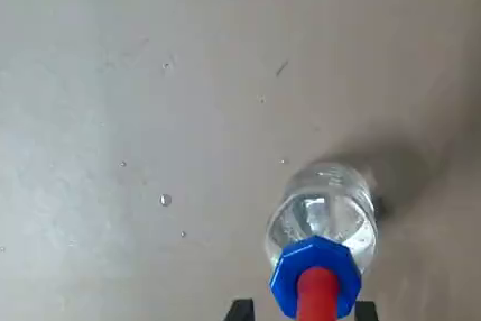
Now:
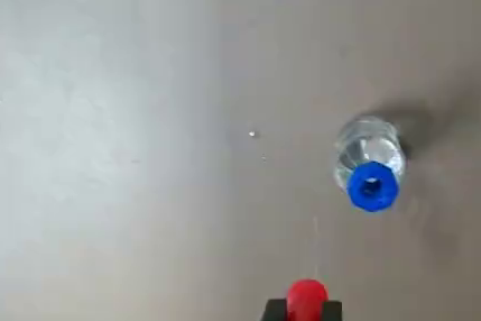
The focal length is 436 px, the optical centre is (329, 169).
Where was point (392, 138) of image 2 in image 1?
[360, 196]
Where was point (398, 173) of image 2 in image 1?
[366, 250]
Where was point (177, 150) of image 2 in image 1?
[59, 229]
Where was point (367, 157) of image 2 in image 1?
[315, 230]
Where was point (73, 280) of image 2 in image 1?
out of view
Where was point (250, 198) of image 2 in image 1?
[169, 291]
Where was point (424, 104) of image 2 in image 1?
[407, 142]
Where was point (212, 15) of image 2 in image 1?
[89, 31]
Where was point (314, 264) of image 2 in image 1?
out of view
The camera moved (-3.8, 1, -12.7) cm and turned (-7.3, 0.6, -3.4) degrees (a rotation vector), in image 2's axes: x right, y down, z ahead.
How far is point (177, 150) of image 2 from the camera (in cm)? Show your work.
Same point in image 1: (59, 229)
Lens distortion: small
Corrected for the turn = (59, 229) rotated by (7.3, -0.6, 3.4) degrees = (53, 157)
Disparity in x = 53 - 177 = -124 px
Pixels from centre = 53 - 329 = -276 px
Depth = (focal length × move right - pixels from centre × move ahead) / disparity = (436 × (-3.8) - (-276) × (-12.7)) / (-124) = (-1656.8 - 3505.2) / (-124) = -5162 / (-124) = 41.6 cm
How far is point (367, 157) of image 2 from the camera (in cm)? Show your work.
Same point in image 1: (315, 230)
Lens distortion: small
Corrected for the turn = (315, 230) rotated by (7.3, -0.6, 3.4) degrees = (309, 173)
Disparity in x = 309 - 367 = -58 px
Pixels from centre = 309 - 329 = -20 px
Depth = (focal length × move right - pixels from centre × move ahead) / disparity = (436 × (-3.8) - (-20) × (-12.7)) / (-58) = (-1656.8 - 254) / (-58) = -1910.8 / (-58) = 32.9 cm
